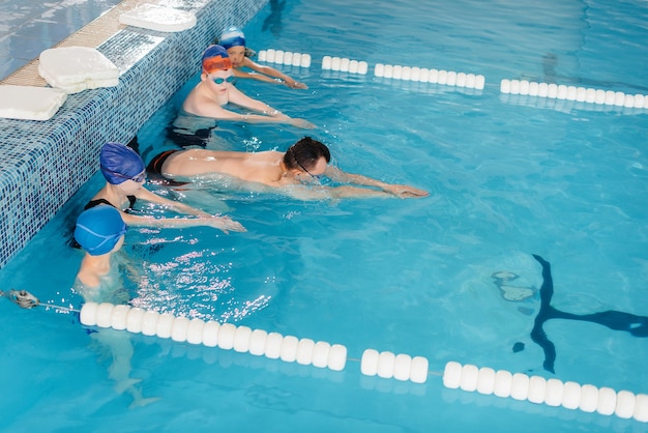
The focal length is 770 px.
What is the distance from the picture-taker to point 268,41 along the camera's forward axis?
7.98 metres

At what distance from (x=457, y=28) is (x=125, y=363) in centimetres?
612

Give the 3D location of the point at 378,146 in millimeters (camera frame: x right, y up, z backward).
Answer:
(417, 536, -5922)

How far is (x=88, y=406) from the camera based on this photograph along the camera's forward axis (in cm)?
355

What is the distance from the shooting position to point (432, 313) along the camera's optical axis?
14.3 ft

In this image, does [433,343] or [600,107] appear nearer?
[433,343]

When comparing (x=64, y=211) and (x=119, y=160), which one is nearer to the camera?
(x=119, y=160)

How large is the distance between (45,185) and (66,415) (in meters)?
1.55

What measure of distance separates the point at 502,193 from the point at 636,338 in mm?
1555

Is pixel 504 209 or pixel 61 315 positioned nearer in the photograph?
pixel 61 315

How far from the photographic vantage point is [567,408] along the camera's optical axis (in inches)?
150

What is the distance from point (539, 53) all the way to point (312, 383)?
5.56 meters

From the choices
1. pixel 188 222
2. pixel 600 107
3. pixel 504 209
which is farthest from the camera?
pixel 600 107

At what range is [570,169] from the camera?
5934mm

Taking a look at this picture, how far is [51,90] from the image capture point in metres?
4.88

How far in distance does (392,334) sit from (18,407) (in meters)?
1.89

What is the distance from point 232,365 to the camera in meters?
3.87

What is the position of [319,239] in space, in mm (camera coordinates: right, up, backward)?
(-29, -146, -4836)

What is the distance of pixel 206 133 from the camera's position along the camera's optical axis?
575 cm

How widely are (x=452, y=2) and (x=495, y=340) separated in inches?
249

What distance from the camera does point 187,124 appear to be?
577cm

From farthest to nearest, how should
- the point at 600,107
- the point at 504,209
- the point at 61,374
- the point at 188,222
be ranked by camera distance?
the point at 600,107
the point at 504,209
the point at 188,222
the point at 61,374

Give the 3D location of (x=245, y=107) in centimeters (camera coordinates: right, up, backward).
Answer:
(-62, 87, -617)
